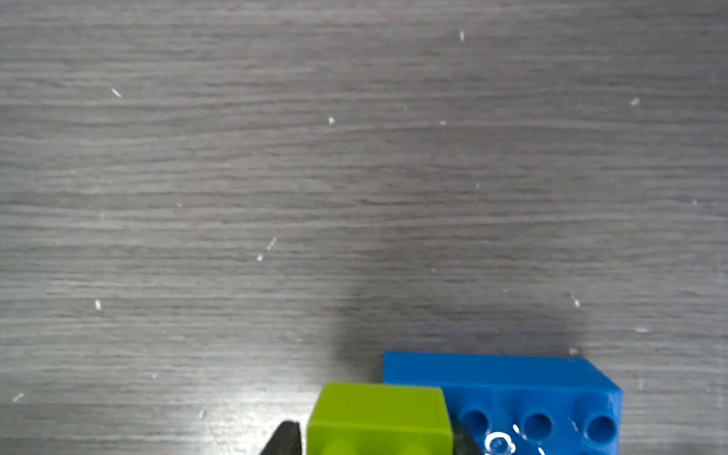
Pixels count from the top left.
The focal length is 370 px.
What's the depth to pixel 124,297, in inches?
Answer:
The z-distance from the camera to pixel 124,297 is 4.8 inches.
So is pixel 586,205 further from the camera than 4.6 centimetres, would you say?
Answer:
yes
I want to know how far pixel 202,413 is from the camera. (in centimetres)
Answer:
Pixel 202,413 is at a depth of 12.3 centimetres.
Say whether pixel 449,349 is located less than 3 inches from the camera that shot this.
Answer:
no
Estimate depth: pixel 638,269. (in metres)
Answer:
From where the picture was taken, pixel 638,269 is about 0.106 metres away.
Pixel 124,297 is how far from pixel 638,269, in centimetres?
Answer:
Taking depth into account, pixel 638,269 and pixel 124,297 are 16.1 centimetres apart.
